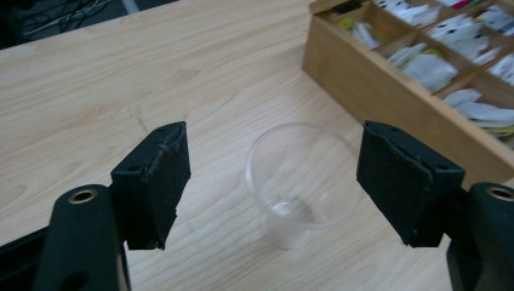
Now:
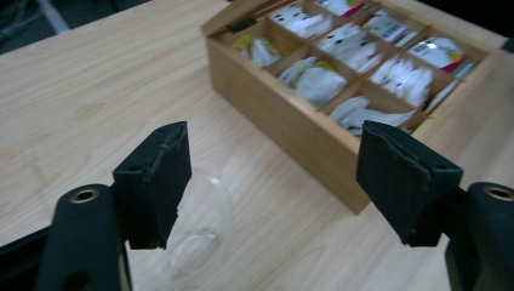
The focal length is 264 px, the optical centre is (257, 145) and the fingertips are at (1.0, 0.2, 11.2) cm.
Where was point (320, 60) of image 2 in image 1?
[429, 48]
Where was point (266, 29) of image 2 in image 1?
[369, 14]
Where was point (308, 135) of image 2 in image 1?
[415, 119]
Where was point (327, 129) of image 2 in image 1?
[446, 114]
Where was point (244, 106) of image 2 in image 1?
[337, 88]
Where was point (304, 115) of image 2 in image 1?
[419, 98]
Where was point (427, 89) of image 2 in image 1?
out of view
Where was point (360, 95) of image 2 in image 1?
[471, 87]
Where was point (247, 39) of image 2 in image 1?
[349, 22]
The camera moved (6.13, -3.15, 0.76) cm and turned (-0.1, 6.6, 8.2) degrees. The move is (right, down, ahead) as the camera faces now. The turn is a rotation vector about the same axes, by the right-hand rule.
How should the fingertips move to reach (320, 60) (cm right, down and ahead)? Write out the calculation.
In image 1: (429, 48)
Lens distortion: small
Corrected for the turn = (429, 48) rotated by (0.1, -6.6, -8.2) degrees = (374, 33)
Disparity in x = 374 - 320 = 54 px
Pixels from centre = 374 - 257 = 117 px
Depth = (focal length × move right - pixels from centre × move ahead) / disparity = (264 × 6.13 - 117 × 0.76) / 54 = (1618.32 - 88.92) / 54 = 1529.4 / 54 = 28.3 cm
Right of the camera = (x - centre x) × depth / focal length = (320 - 257) × 28.3 / 264 = 6.8 cm
Down from the camera = (y - centre y) × depth / focal length = (60 - 145) × 28.3 / 264 = -9.1 cm
From the fingertips = (right, down, depth) - fingertips = (6.8, -9.1, 28.3) - (1.0, 0.2, 11.2) = (5.8, -9.3, 17.1) cm
Between the fingers? no
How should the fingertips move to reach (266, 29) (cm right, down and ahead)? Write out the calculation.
In image 1: (369, 14)
Lens distortion: small
Corrected for the turn = (369, 14) rotated by (0.1, -6.6, -8.2) degrees = (316, 6)
Disparity in x = 316 - 266 = 50 px
Pixels from centre = 316 - 257 = 59 px
Depth = (focal length × move right - pixels from centre × move ahead) / disparity = (264 × 6.13 - 59 × 0.76) / 50 = (1618.32 - 44.84) / 50 = 1573.48 / 50 = 31.5 cm
Right of the camera = (x - centre x) × depth / focal length = (266 - 257) × 31.5 / 264 = 1.1 cm
Down from the camera = (y - centre y) × depth / focal length = (29 - 145) × 31.5 / 264 = -13.8 cm
From the fingertips = (right, down, depth) - fingertips = (1.1, -13.8, 31.5) - (1.0, 0.2, 11.2) = (0.1, -14.0, 20.3) cm
Between the fingers? no
